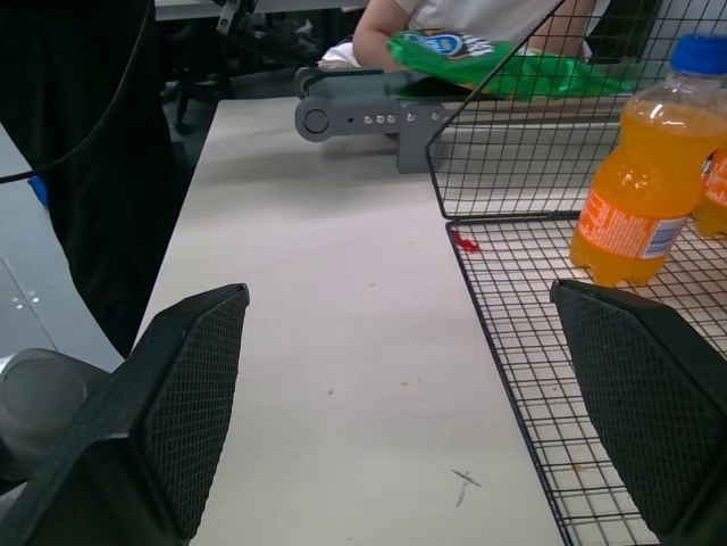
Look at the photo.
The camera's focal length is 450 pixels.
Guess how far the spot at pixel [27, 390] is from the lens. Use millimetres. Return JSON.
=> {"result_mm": 316}
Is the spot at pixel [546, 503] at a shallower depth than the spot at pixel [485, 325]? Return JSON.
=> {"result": true}
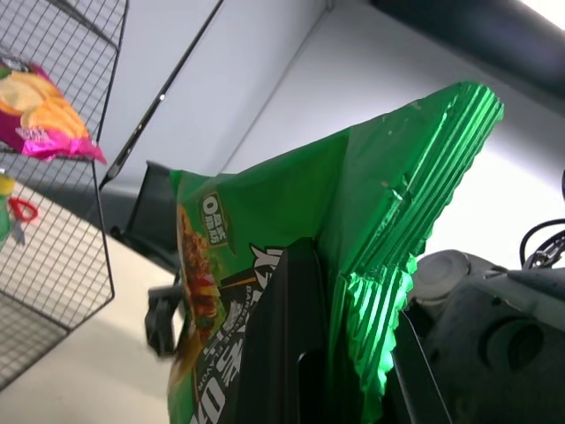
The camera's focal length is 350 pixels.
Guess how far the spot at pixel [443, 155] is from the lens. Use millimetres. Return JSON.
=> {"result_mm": 65}
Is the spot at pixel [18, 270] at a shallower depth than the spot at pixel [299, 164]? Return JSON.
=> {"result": false}
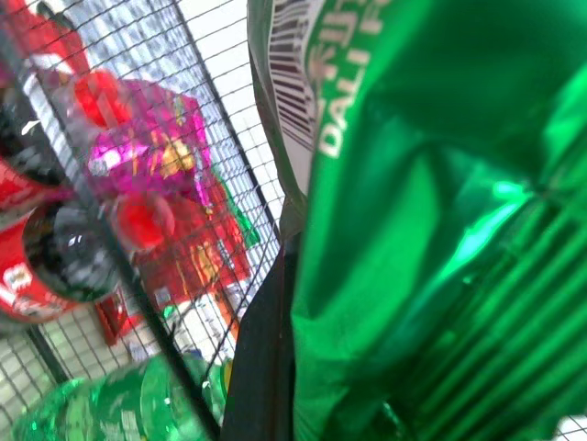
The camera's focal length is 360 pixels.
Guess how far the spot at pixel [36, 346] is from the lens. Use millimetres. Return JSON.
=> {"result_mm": 274}
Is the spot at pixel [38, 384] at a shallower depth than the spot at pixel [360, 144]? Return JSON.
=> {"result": false}
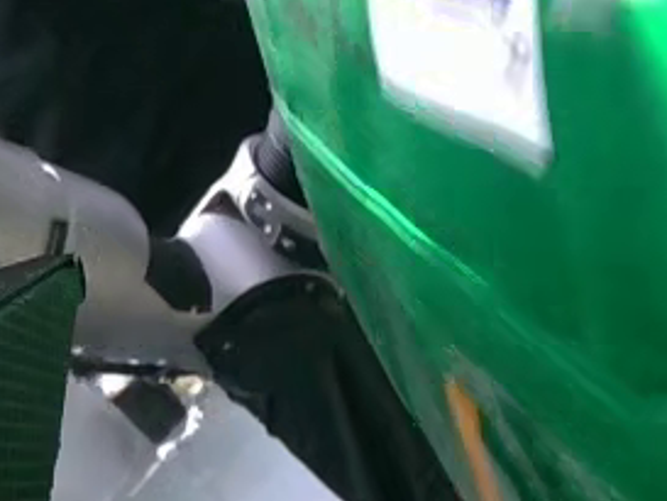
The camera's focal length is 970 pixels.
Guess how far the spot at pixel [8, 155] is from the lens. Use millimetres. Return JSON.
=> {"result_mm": 322}
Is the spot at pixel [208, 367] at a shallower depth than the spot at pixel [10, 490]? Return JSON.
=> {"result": false}
